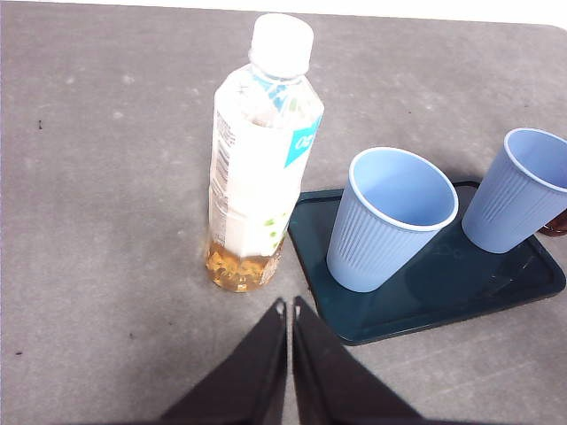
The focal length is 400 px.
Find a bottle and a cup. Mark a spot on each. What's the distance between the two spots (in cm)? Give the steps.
Bottle: at (268, 108), depth ~ 21.5 cm
Cup: at (399, 201), depth ~ 34.0 cm
Offset in the image plane ~ 11.3 cm
Depth offset = 34.0 - 21.5 = 12.5 cm
Distance = sqrt(offset in the image plane**2 + depth offset**2) = sqrt(11.3**2 + 12.5**2) = 16.9 cm
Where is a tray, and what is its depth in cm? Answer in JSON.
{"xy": [454, 281], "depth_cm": 38.3}
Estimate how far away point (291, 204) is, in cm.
28.1
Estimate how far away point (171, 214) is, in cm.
37.3
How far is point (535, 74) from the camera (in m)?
0.72
